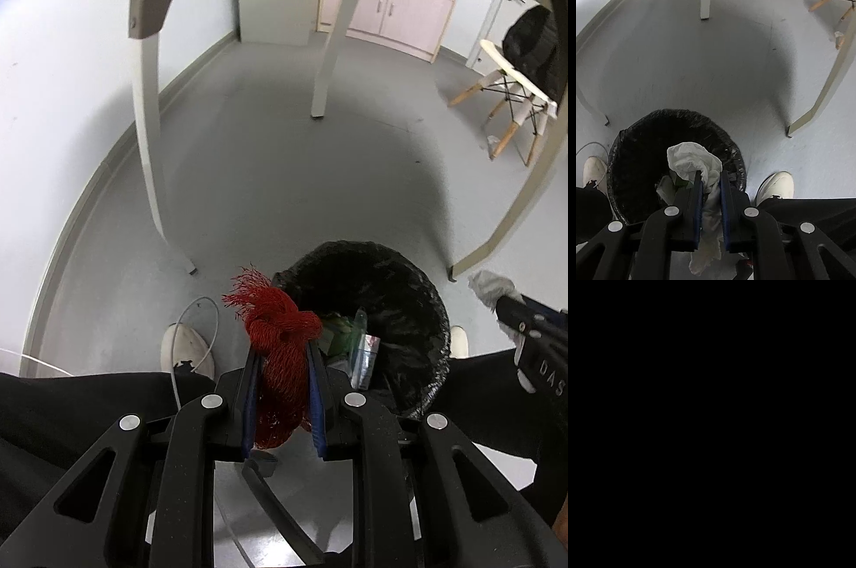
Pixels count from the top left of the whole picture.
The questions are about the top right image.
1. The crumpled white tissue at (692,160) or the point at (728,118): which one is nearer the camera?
It's the crumpled white tissue at (692,160).
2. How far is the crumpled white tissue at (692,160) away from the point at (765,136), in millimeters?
Best guess: 491 mm.
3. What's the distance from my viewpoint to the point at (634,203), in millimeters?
About 336 mm.
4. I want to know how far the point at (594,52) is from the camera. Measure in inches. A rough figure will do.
25 in from the camera.
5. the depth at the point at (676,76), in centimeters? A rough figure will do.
Somewhere near 62 cm.
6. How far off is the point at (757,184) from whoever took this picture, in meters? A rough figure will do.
Its depth is about 0.53 m.
